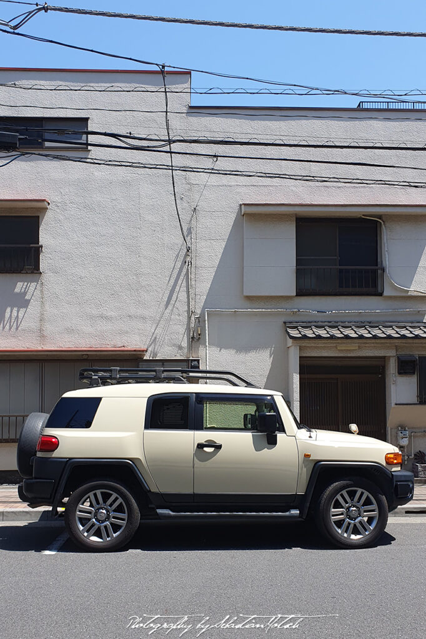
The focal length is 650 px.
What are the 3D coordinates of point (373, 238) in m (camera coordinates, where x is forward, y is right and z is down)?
(13.30, 3.30, -1.67)

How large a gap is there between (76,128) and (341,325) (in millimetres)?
6670

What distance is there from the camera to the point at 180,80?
43.4ft

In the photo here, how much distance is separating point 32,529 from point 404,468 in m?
7.10

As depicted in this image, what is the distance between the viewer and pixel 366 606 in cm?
547

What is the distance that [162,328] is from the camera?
42.0 feet

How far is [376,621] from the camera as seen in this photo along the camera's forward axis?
5.10 m

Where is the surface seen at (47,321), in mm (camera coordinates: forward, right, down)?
(12656, -3239, 43)

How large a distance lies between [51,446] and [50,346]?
5286mm

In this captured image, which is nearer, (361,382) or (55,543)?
(55,543)

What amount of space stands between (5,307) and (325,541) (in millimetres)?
7765

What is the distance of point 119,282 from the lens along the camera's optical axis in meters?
12.8

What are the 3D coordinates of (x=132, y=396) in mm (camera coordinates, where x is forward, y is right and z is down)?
(7809, -975, 930)

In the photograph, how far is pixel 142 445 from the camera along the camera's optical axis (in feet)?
24.8

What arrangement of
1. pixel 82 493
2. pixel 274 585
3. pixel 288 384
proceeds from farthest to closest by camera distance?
pixel 288 384 > pixel 82 493 > pixel 274 585

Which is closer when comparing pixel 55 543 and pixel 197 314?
pixel 55 543

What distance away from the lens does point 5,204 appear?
1251 cm

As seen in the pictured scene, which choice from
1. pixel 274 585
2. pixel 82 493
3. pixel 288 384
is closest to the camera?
pixel 274 585

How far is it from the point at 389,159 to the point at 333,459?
7.88m

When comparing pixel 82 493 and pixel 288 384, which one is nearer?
pixel 82 493

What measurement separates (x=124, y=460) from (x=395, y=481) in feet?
10.5

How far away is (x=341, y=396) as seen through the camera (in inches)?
523

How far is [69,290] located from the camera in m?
12.8
